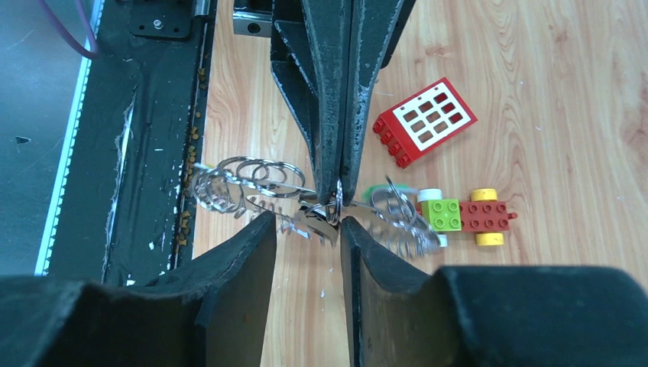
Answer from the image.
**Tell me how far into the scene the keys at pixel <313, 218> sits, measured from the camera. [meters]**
roughly 0.14 meters

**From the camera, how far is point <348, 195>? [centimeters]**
roughly 12 centimeters

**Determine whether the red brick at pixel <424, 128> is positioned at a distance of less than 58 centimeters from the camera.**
yes

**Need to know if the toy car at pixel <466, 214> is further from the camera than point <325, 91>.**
yes

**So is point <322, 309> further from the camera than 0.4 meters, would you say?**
no

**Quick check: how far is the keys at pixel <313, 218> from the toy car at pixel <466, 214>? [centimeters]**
roughly 26 centimeters

